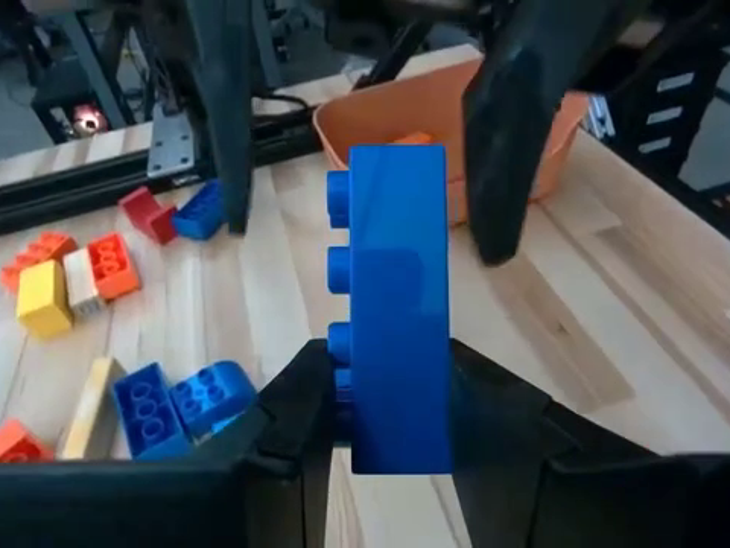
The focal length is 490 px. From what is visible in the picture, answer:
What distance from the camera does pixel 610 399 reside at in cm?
29.9

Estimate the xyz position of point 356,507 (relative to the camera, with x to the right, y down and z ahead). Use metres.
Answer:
(-0.005, 0.128, 0.268)

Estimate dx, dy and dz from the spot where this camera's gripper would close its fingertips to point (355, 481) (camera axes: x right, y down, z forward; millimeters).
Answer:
(-10, 98, 168)

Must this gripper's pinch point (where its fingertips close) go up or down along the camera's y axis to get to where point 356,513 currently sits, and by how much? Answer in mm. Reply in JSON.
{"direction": "down", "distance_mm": 110}

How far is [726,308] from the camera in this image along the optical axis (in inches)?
13.31

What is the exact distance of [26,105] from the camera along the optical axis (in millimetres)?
3189

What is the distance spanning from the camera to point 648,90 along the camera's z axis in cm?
58.9

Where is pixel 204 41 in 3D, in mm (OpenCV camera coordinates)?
(-36, -53, 110)

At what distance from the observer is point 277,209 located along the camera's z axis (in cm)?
47.7

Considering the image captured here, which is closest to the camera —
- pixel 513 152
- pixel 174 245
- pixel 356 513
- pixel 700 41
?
pixel 513 152

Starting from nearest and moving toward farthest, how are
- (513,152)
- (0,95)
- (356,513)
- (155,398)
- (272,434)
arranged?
1. (272,434)
2. (513,152)
3. (356,513)
4. (155,398)
5. (0,95)

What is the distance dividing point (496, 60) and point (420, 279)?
2.92 inches

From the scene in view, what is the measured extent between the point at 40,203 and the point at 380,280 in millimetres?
553

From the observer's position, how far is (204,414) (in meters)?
0.299

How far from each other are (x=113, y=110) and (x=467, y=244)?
6.134 feet

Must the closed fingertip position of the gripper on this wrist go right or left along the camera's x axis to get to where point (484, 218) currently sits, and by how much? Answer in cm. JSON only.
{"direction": "right", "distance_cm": 2.6}

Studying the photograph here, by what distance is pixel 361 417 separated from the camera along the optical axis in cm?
9.6

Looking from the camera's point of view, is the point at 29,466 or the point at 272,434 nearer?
the point at 29,466

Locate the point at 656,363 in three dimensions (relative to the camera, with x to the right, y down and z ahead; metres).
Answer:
(0.180, 0.055, 0.313)

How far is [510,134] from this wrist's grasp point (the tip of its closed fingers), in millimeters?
63

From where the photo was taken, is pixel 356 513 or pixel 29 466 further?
pixel 356 513

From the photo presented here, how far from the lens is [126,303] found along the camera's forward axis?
403 millimetres

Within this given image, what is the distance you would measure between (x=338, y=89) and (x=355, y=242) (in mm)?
603

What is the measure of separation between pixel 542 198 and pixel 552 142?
4.8 centimetres

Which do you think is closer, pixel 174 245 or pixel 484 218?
pixel 484 218

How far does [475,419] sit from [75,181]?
59.8 cm

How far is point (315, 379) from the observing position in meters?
0.083
